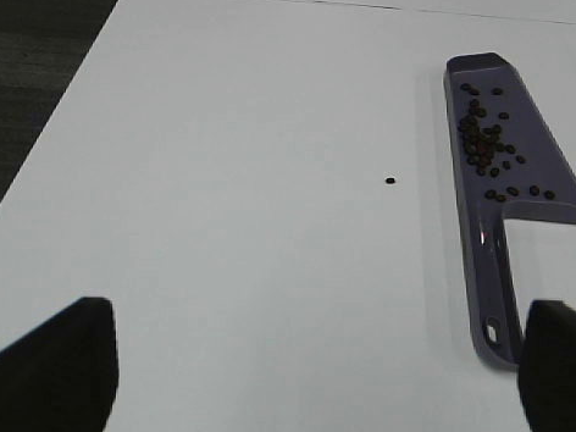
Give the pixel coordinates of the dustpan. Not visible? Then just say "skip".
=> <498, 167>
